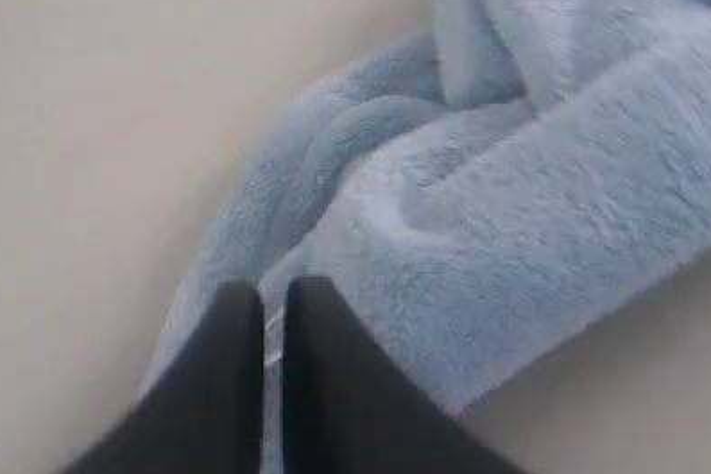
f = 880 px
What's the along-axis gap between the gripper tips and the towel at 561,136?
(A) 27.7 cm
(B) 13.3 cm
(B) 13.3 cm
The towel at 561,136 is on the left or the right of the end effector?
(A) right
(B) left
(A) right
